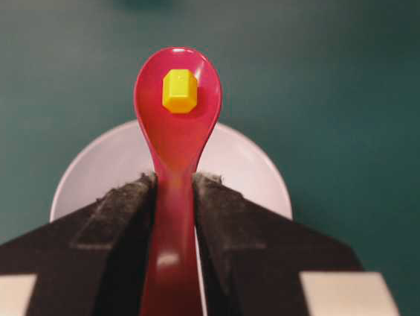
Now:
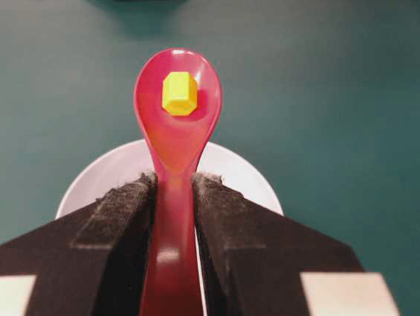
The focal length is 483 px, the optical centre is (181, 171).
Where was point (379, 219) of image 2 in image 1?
[391, 202]
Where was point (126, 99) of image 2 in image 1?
[124, 78]
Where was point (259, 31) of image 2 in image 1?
[263, 4]
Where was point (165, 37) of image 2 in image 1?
[164, 12]
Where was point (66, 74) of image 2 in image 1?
[61, 53]
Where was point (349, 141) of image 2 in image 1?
[359, 119]
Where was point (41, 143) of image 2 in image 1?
[36, 126]
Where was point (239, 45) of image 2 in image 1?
[243, 19]
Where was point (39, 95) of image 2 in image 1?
[33, 75]
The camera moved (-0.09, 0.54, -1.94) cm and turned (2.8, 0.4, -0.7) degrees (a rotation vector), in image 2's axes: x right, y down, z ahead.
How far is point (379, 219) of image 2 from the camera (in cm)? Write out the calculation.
Match in image 1: (391, 202)
Lens distortion: small
Without the rotation = (391, 202) rotated by (-2.8, -0.4, 0.7) degrees = (387, 228)
Shift in y = 228 − 219 = 9 px, too small to triangulate
Depth ≈ 40.3 cm
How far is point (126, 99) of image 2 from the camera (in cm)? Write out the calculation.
Match in image 1: (124, 78)
Lens distortion: small
Without the rotation = (124, 78) rotated by (-2.8, -0.4, 0.7) degrees = (122, 102)
Shift in x = 122 − 126 = -4 px, too small to triangulate
Depth ≈ 49.2 cm
